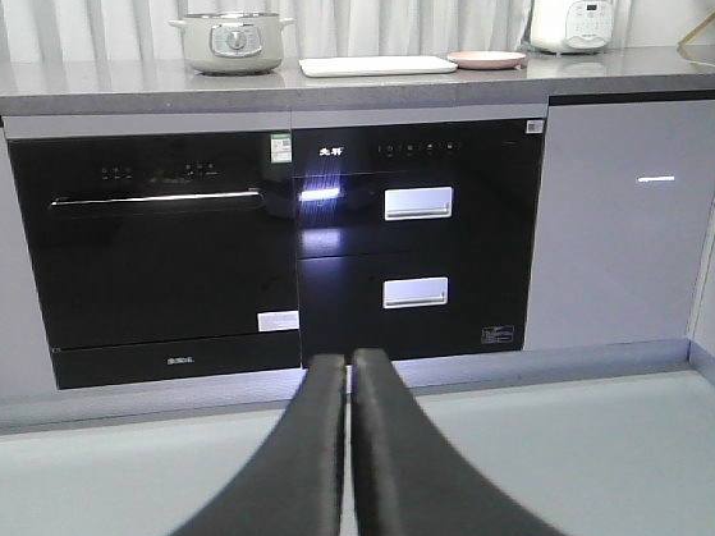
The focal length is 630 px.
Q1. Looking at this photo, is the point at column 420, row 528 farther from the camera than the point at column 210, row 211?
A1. no

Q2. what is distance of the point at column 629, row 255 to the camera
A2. roughly 5.4 feet

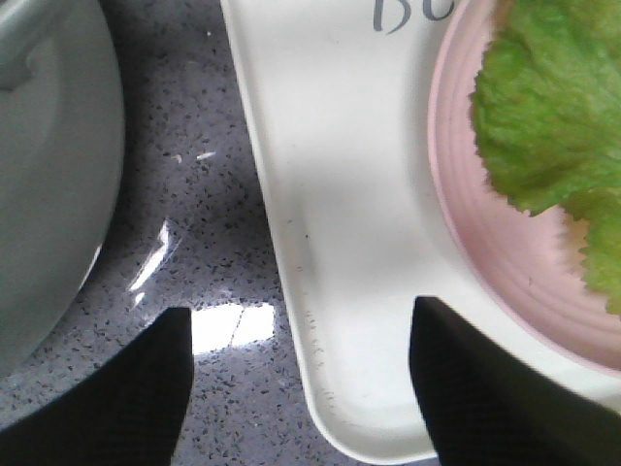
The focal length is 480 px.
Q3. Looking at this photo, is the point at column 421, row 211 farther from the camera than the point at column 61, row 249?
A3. yes

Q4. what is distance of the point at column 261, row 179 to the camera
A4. roughly 0.7 feet

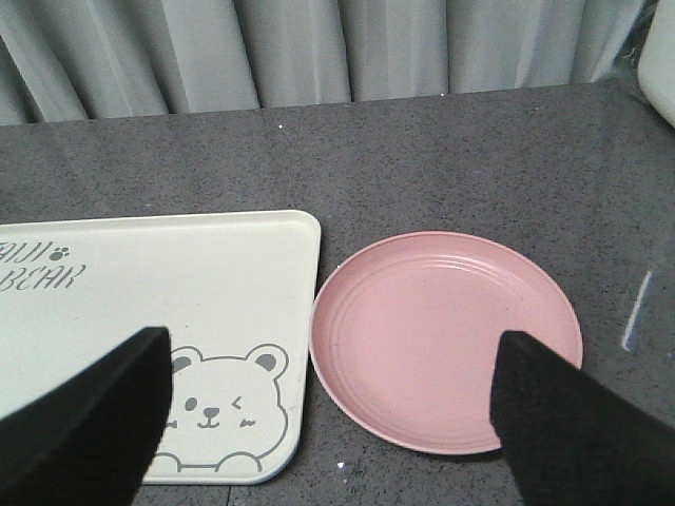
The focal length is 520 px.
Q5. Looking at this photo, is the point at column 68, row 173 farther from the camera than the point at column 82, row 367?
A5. yes

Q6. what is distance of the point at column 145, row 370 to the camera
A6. roughly 0.3 feet

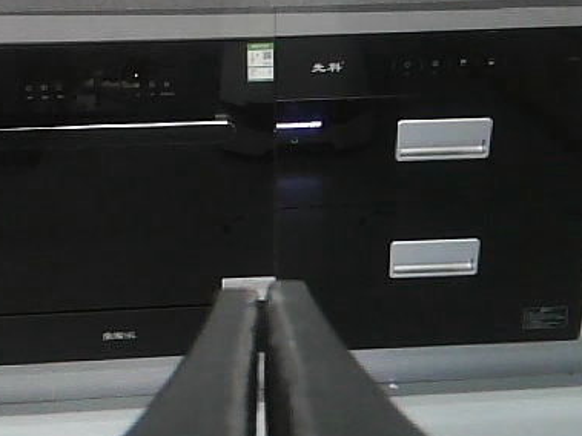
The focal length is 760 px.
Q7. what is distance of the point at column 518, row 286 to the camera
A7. roughly 4.9 feet

